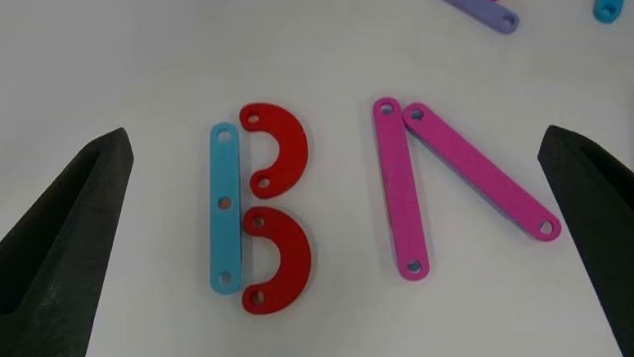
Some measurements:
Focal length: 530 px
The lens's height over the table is 353 mm.
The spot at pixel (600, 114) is 0 mm above the table.
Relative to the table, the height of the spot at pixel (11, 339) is 281 mm.
